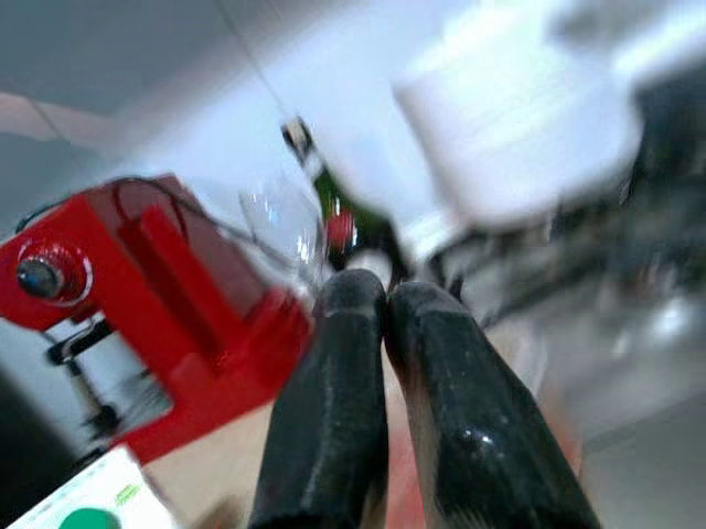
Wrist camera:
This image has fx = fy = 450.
The camera is separated from pixel (x=384, y=256) by 53.6 cm.
In this image, the depth of pixel (x=173, y=249) is roughly 48.5 cm.
Measured from the camera, the closer of pixel (x=423, y=116) and pixel (x=234, y=95) is pixel (x=423, y=116).
The direct distance between pixel (x=127, y=166) and pixel (x=234, y=95) works out to 18.3 cm.
Pixel (x=405, y=278) appears at a camera distance of 55.1 cm.
The vector from pixel (x=173, y=249) to pixel (x=384, y=256) has a length of 23.9 cm.
The range from the camera to pixel (x=243, y=83) is 58.9 cm.
From the lens, pixel (x=127, y=166) is about 62.1 cm away.
